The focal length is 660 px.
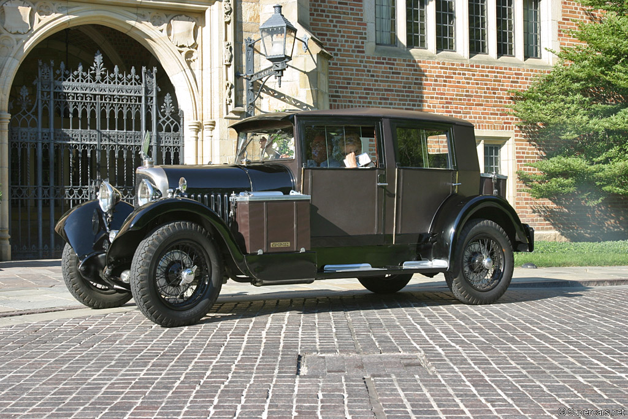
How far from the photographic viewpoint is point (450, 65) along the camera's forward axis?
16375 millimetres

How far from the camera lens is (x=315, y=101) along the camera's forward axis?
13047mm

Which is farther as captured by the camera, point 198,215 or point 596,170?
point 596,170

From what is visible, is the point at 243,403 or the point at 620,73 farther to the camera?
the point at 620,73

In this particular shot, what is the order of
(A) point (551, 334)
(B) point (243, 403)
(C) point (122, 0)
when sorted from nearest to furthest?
1. (B) point (243, 403)
2. (A) point (551, 334)
3. (C) point (122, 0)

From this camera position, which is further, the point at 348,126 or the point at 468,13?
the point at 468,13

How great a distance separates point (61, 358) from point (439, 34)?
1408 centimetres

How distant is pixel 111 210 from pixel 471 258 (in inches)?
144

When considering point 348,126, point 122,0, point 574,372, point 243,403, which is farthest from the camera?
point 122,0

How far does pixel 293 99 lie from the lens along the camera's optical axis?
12.8 m

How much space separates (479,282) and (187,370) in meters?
3.80

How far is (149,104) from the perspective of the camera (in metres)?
12.8

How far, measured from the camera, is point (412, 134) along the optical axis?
6.96m

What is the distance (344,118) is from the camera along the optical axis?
259 inches

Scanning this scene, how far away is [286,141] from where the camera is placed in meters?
6.55

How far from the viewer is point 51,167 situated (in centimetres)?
1162

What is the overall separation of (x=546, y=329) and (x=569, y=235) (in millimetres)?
12905

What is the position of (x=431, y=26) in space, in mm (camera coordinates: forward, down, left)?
(16281, -4505, -2895)

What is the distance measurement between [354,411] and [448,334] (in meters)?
2.20

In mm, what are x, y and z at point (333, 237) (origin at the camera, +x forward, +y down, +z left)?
(6402, 273, -187)

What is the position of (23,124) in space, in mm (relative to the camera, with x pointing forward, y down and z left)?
(16172, -2072, 7110)

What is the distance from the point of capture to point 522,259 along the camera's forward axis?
12562mm

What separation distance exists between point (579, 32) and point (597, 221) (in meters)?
5.01
